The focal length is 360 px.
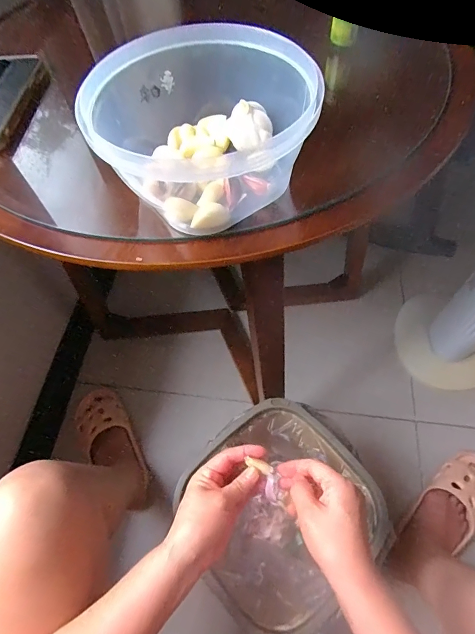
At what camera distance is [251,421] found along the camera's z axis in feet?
1.763

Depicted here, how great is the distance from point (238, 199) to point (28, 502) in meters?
0.308

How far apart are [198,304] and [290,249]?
0.683 metres

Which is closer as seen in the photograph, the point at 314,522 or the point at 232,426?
the point at 314,522

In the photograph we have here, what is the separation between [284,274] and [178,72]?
59.2 cm

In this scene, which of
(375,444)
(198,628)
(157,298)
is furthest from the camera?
(157,298)

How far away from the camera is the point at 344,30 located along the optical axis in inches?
14.84

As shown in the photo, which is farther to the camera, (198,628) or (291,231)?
(198,628)

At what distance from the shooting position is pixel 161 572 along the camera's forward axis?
0.311 m

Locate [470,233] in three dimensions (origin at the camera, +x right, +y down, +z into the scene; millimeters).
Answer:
(505, -180, 786)

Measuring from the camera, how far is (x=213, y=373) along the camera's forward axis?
91.1cm

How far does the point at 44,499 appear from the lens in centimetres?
31.5

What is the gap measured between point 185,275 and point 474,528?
2.600 feet

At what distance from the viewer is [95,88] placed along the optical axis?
0.832 feet

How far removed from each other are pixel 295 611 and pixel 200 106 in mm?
558

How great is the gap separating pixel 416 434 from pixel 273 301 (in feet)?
1.396

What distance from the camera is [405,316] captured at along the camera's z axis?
2.857ft

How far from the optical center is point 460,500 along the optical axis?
2.143ft

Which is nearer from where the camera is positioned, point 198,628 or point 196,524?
point 196,524

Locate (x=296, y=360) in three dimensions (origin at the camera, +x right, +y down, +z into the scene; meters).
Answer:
(0.138, 0.101, 0.847)

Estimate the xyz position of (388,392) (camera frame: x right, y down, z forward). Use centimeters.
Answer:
(34.1, 17.0, 82.2)

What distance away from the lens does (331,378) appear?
841mm

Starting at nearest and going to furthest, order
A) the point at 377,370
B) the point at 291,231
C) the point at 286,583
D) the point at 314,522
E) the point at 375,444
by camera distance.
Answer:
the point at 291,231 < the point at 314,522 < the point at 286,583 < the point at 375,444 < the point at 377,370
